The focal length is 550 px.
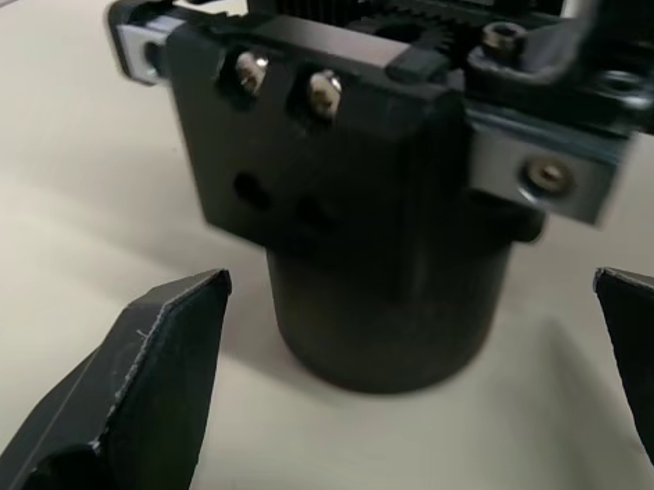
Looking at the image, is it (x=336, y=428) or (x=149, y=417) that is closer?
(x=149, y=417)

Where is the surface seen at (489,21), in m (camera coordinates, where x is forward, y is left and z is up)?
(0.079, -0.024, 0.033)

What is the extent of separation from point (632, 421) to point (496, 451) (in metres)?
0.026

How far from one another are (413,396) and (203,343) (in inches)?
1.55

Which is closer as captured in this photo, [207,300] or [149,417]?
[149,417]

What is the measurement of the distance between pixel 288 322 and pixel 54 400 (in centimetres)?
4.6

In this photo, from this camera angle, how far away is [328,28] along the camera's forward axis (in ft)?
0.238

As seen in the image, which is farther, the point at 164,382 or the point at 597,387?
the point at 597,387

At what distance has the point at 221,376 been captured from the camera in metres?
0.106

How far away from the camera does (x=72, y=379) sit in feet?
0.216

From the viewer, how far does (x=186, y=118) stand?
0.074 meters

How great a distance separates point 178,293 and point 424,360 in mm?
43

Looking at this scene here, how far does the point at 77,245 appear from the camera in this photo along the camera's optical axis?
130 mm

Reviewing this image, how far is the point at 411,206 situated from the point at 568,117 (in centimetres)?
2.1

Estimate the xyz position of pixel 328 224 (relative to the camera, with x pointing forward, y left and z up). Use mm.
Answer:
(72, 0, 3)

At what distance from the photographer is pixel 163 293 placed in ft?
0.280

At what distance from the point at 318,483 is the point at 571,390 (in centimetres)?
4.9

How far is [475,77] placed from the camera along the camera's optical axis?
2.55 inches

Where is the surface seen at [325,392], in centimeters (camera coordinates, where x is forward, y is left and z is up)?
(10.4, 0.0, -2.8)

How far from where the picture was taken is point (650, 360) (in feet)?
0.259

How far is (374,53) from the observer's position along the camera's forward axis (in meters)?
0.067
